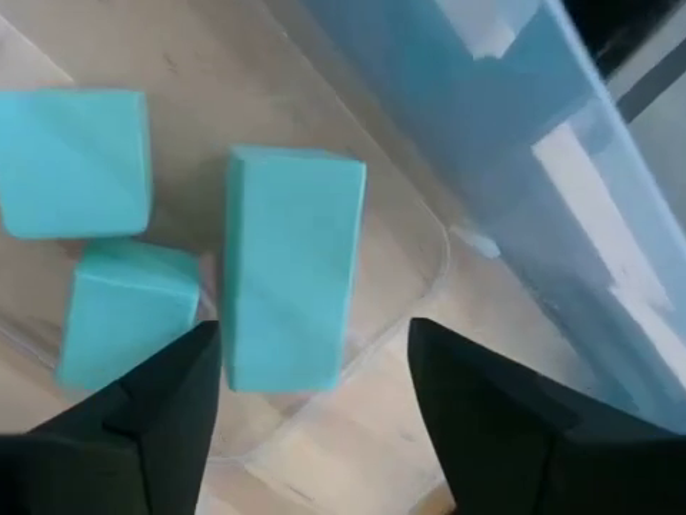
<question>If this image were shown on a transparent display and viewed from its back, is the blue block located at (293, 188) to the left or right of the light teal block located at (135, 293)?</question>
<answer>left</answer>
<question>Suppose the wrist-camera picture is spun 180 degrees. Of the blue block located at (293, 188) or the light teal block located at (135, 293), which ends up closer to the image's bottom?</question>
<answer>the blue block</answer>
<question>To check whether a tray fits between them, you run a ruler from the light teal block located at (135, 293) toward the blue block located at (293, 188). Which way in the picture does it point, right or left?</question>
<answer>right</answer>
